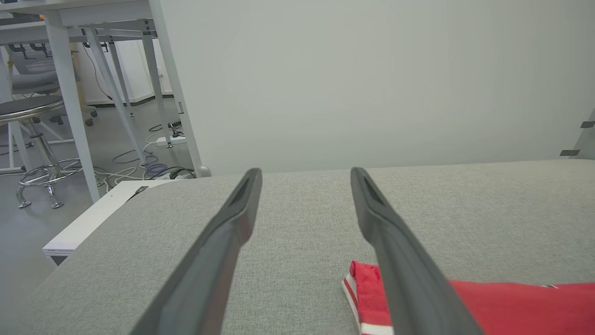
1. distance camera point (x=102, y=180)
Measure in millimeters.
1181 mm
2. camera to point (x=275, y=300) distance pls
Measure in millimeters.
227 mm
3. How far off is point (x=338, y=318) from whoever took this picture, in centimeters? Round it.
21 cm
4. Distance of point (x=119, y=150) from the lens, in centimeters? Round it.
155 cm
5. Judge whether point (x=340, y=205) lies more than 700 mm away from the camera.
no
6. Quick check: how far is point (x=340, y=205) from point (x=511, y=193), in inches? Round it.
11 in
